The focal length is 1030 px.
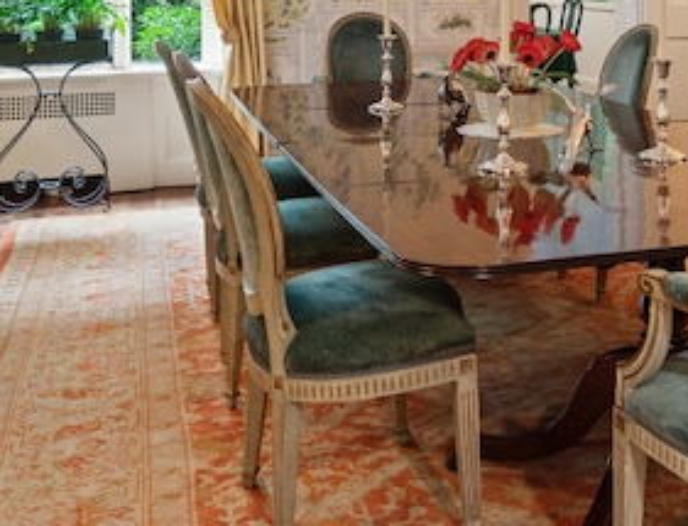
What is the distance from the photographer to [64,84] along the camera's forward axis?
5.59m

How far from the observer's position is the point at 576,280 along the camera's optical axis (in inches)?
155

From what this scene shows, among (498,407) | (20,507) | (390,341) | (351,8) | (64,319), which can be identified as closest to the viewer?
(390,341)

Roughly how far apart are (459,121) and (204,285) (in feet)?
4.58

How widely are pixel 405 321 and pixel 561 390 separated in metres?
1.03

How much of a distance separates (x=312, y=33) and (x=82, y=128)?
1.39 metres

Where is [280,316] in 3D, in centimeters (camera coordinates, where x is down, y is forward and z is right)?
(10, 202, -12)

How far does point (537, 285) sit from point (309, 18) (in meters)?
2.65

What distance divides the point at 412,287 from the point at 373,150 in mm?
614

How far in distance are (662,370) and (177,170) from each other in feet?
15.0

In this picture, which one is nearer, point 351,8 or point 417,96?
point 417,96

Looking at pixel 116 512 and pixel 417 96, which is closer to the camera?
pixel 116 512

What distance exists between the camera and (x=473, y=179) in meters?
2.25

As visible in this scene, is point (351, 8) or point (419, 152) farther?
point (351, 8)

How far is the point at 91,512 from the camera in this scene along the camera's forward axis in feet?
7.63

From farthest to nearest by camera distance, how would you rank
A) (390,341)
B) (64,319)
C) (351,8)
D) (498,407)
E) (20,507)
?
(351,8) → (64,319) → (498,407) → (20,507) → (390,341)

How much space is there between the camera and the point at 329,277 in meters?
2.25

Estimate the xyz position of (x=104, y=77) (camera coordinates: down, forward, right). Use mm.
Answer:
(-1036, 5766, -1318)

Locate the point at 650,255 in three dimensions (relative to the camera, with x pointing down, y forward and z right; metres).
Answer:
(-0.01, 1.65, 0.50)

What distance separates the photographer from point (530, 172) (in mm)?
2333

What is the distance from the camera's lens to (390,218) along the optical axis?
1908 millimetres

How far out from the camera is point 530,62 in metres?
2.65

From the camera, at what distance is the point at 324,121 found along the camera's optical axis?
324 centimetres
